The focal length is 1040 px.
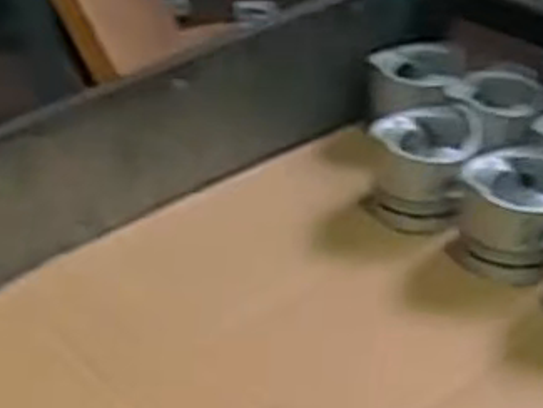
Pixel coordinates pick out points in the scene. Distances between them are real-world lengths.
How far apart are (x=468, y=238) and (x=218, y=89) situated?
301mm

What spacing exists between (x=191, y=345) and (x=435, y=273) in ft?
0.792

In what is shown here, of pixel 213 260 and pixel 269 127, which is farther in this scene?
pixel 269 127

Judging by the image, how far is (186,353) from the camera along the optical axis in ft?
3.115

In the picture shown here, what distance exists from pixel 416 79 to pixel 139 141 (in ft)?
1.059

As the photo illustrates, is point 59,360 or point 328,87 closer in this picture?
point 59,360

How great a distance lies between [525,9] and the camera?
110.6 centimetres

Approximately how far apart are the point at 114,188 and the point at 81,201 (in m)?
0.037

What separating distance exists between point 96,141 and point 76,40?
19.02 inches

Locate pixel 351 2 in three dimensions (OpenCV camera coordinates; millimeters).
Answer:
(88, -221, 1150)

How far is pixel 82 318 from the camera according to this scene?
0.976 metres

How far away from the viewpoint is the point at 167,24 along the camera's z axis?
2069mm

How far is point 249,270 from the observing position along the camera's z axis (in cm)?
101.6

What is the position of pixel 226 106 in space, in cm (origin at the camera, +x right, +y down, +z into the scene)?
(-4.7, -10.3, 110.1)

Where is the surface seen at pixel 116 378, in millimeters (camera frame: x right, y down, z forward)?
(-141, 159, 940)

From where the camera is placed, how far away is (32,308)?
3.222 feet

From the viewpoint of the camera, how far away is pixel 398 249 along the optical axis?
40.02 inches

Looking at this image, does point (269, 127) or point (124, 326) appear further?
point (269, 127)

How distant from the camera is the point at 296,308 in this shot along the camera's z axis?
977mm

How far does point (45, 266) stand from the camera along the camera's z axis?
1010mm

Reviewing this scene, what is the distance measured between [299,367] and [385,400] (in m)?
0.089
